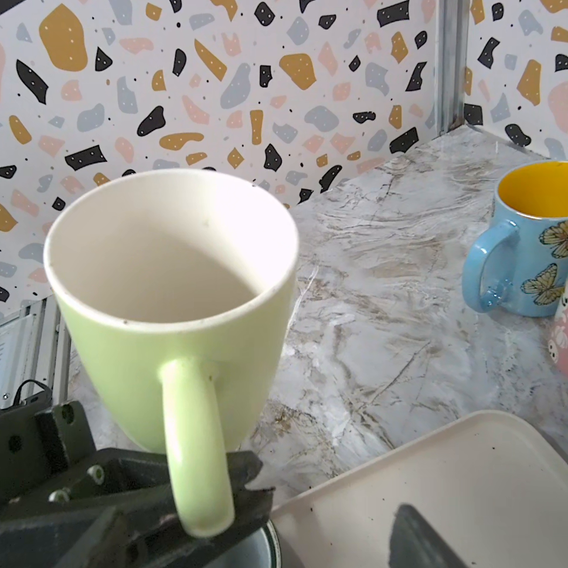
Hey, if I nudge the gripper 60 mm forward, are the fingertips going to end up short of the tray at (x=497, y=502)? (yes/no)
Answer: Yes.
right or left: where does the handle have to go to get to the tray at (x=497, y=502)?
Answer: Right.
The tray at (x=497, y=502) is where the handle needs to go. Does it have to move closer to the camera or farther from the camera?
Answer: Farther.
